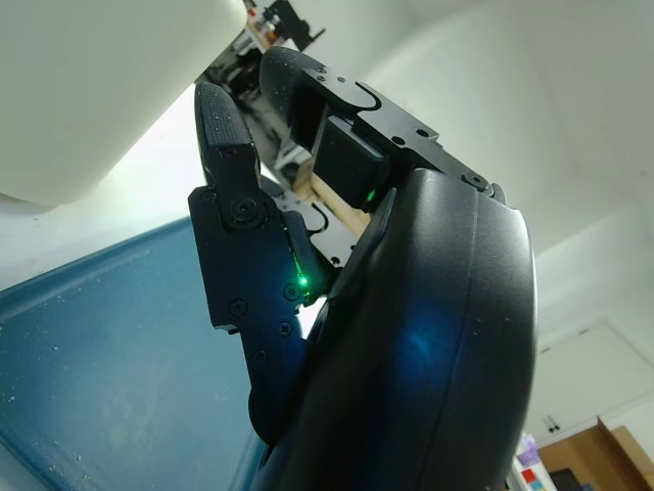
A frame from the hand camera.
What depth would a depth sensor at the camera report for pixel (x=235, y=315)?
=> About 72 millimetres
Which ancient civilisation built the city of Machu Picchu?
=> Machu Picchu was built by the Inca civilisation.
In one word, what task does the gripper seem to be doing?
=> Grasping
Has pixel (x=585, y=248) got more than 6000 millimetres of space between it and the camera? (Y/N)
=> N
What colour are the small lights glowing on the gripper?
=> The small lights on the gripper are green.
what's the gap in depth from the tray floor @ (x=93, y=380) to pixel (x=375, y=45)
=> About 3317 millimetres
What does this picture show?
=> A black robotic gripper with small green lights is seen close up beside a smooth pale object and a flat blue surface with a raised edge, in a room with white walls.
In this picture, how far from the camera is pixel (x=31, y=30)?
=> About 116 millimetres
